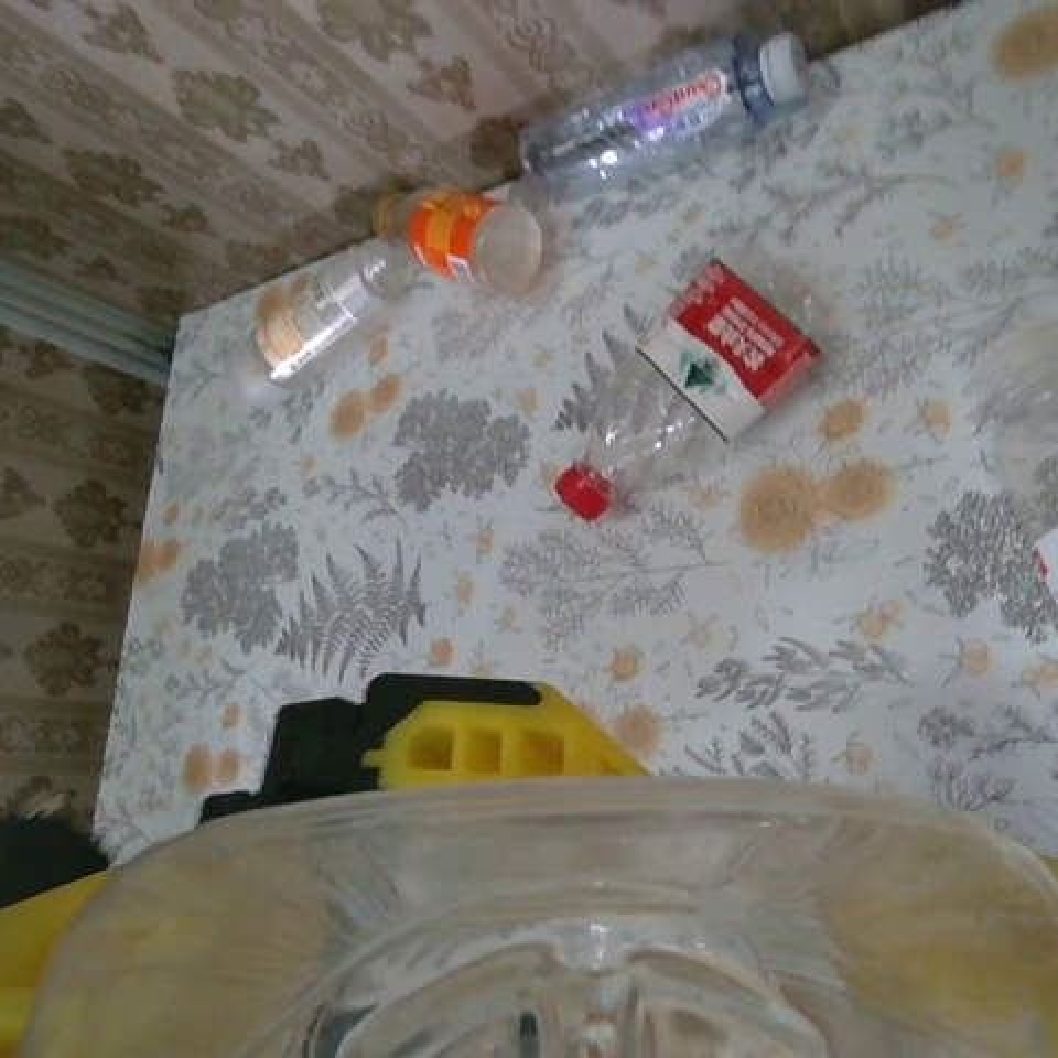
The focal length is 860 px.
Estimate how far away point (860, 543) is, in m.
0.42
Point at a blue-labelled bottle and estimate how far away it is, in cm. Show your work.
Location: (708, 98)
Edge pixels: (523, 162), (807, 65)
Size in pixels = √((807 - 523)² + (162 - 65)²) = 300 px
True size ≈ 18.3 cm
Depth = focal length × true size / size in pixels = 860 × 18.3 / 300 = 52.5 cm
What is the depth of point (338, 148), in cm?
60.9
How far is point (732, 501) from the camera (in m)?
0.47
